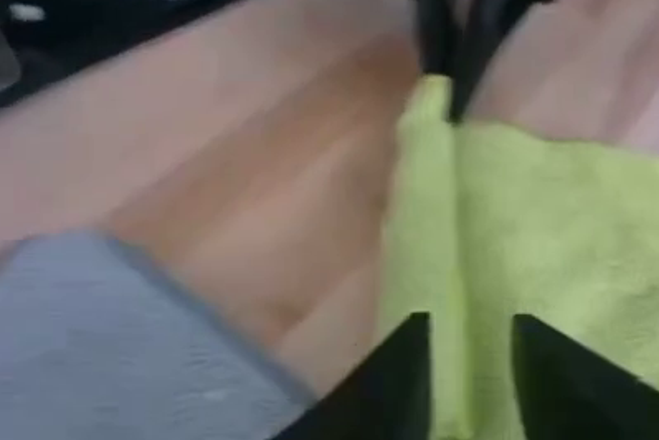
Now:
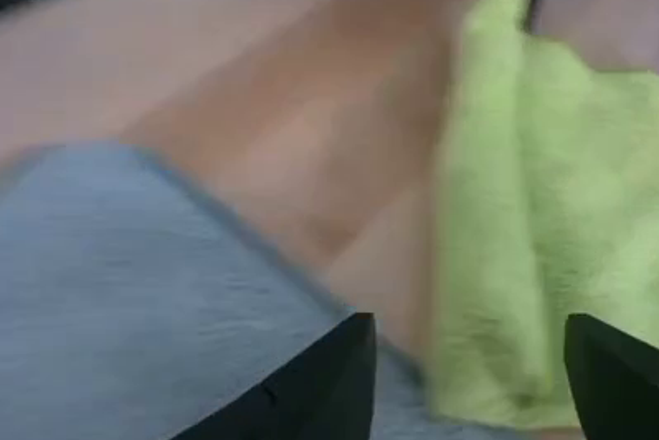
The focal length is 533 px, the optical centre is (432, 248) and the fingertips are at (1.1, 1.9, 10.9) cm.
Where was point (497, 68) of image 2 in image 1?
[430, 156]
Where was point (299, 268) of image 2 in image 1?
[256, 344]
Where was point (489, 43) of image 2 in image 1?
[421, 137]
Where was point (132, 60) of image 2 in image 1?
[118, 148]
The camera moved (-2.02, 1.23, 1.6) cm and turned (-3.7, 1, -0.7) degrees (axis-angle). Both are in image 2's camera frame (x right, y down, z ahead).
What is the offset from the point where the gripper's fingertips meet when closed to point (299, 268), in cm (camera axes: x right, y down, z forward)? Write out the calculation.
In image 1: (256, 344)
Lens distortion: small
Corrected for the turn = (256, 344) rotated by (3.7, -1, 0.7) degrees = (246, 307)
Parallax in x = 246 - 299 = -53 px
Pixels from centre = 246 - 432 = -186 px
Depth = (focal length * move right - pixels from centre * move ahead) / parallax = (533 * (-2.02) - (-186) * 1.6) / (-53) = (-1076.66 - (-297.6)) / (-53) = -779.06 / (-53) = 14.7 cm
Right of the camera = (x - centre x) * depth / focal length = (299 - 432) * 14.7 / 533 = -3.7 cm
Down from the camera = (y - centre y) * depth / focal length = (268 - 248) * 14.7 / 533 = 0.6 cm
From the fingertips = (right, down, depth) - fingertips = (-3.7, 0.6, 14.7) - (1.1, 1.9, 10.9) = (-4.8, -1.3, 3.8) cm
Would closing now pinch that exact spot? no
